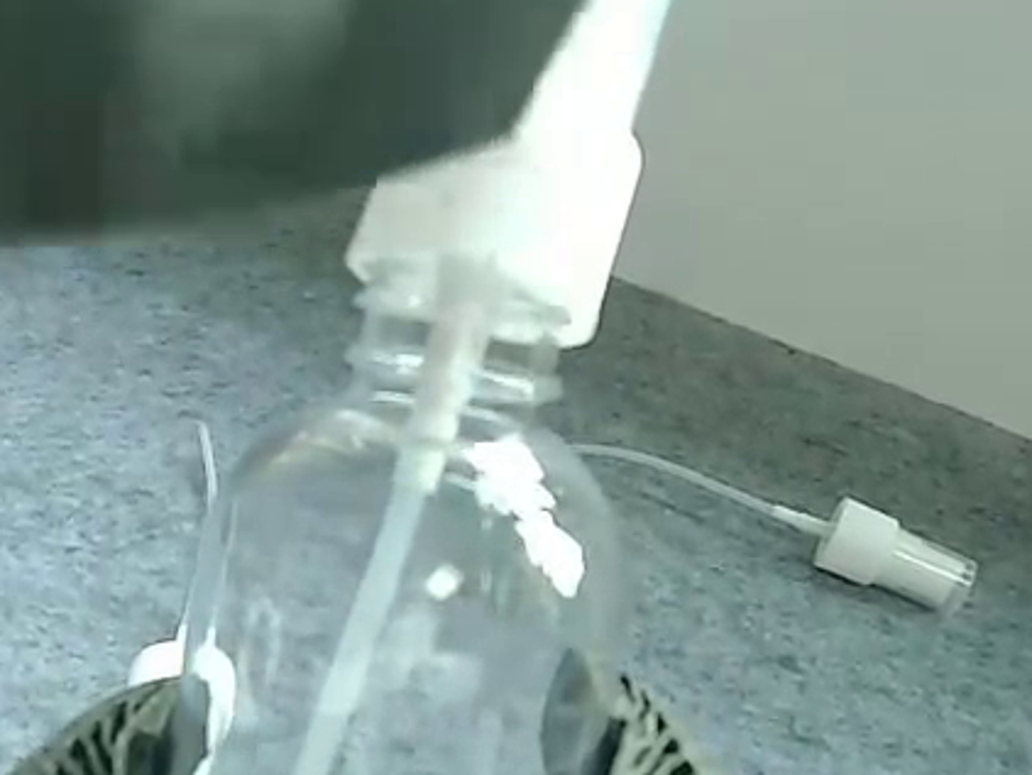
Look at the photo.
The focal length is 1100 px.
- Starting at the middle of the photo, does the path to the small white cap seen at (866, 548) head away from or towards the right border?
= towards
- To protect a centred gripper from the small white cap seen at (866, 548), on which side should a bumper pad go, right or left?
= right
